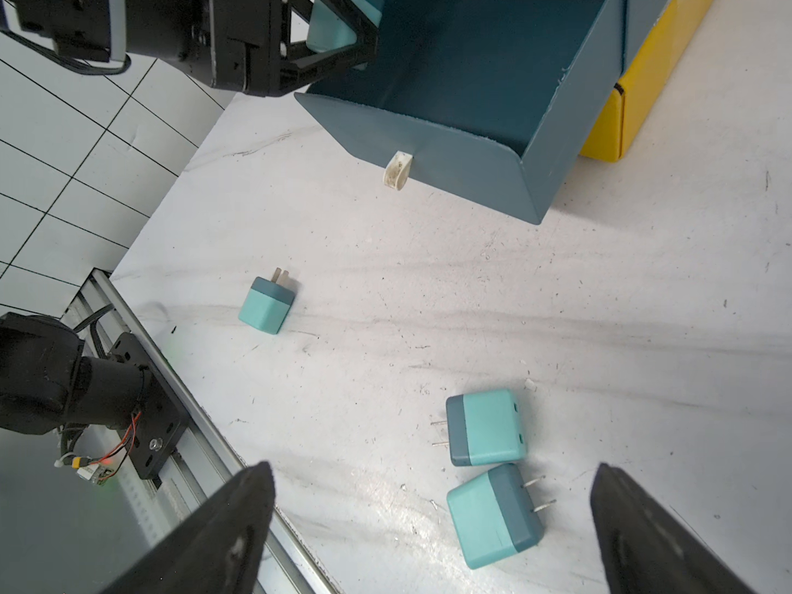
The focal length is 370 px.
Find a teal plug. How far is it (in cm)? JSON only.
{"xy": [269, 299], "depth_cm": 36.4}
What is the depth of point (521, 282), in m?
0.29
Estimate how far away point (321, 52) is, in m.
0.20
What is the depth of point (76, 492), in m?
0.41
